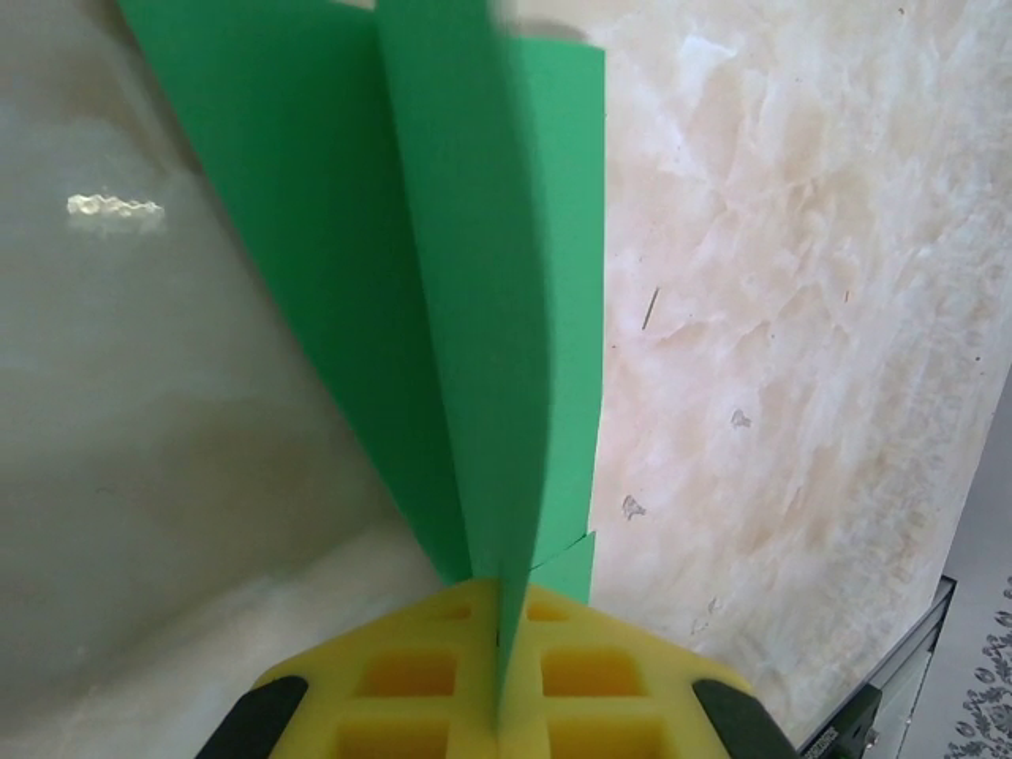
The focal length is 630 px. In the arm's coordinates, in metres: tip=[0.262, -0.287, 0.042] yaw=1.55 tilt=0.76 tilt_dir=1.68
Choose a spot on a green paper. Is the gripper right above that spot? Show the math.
Green paper: at (272, 83)
Spot straight below the gripper: (395, 534)
Gap right in the picture ~ -0.015 m
Gap up in the picture ~ 0.073 m
Picture right, in the arm's axes = (cos(yaw), sin(yaw)) = (cos(1.55), sin(1.55)) = (0.021, 1.000)
Picture up, in the arm's axes = (-sin(yaw), cos(yaw)) = (-1.000, 0.021)
Move = gap right * picture right + gap up * picture up = -0.015 * (0.021, 1.000) + 0.073 * (-1.000, 0.021) = (-0.073, -0.013) m
Goal = tip + move = (0.262, -0.287) + (-0.073, -0.013) = (0.189, -0.300) m
Distance to move = sqrt((-0.073)**2 + (-0.013)**2) = 0.074 m
Lined up (within 0.02 m)? 0.074 >= 0.02, so no
